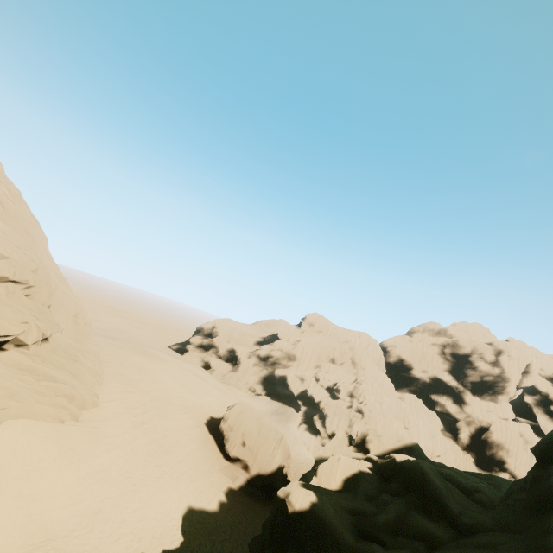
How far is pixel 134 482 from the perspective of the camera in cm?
2075

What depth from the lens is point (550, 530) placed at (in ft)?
22.9

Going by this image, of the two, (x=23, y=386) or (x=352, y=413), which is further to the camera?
(x=352, y=413)

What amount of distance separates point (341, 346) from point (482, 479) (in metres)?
58.8

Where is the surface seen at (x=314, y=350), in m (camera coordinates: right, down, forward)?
(10.35, 19.89, 74.44)

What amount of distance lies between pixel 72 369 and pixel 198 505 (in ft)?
52.1

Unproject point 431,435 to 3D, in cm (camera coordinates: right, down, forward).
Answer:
(3601, 3681, 6419)

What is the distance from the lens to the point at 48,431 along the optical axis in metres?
18.2

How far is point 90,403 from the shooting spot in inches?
946

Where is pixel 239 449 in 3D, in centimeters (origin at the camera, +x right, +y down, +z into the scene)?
(-402, 1894, 3023)

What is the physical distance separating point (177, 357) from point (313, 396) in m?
41.5

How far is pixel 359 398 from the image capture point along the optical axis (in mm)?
54094

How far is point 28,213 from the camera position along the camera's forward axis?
27531mm

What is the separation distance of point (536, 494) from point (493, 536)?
229 centimetres

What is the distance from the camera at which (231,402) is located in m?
49.8

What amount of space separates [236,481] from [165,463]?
7809 mm

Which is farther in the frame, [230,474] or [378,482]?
[230,474]

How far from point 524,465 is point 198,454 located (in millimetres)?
90406

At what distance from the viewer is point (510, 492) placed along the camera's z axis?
1034 centimetres

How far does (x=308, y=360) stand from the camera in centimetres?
7256

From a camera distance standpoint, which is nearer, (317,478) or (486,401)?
(317,478)

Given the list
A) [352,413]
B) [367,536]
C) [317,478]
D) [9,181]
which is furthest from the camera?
[352,413]

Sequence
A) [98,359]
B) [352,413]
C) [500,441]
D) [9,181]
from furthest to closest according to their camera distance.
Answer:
1. [500,441]
2. [352,413]
3. [98,359]
4. [9,181]
